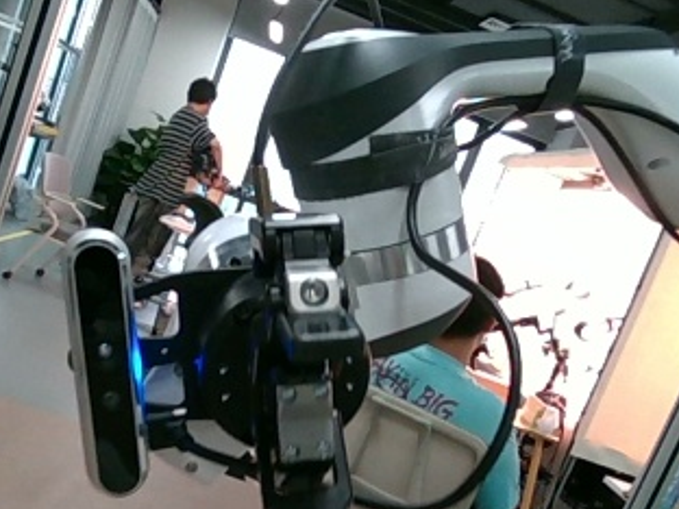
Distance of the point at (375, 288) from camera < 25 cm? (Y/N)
N

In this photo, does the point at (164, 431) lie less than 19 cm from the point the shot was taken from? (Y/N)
N

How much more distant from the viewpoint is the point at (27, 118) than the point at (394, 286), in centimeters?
Around 87.0 cm

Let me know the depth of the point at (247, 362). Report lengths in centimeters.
Around 33.5 cm

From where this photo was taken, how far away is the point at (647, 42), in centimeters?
Around 54.3 cm

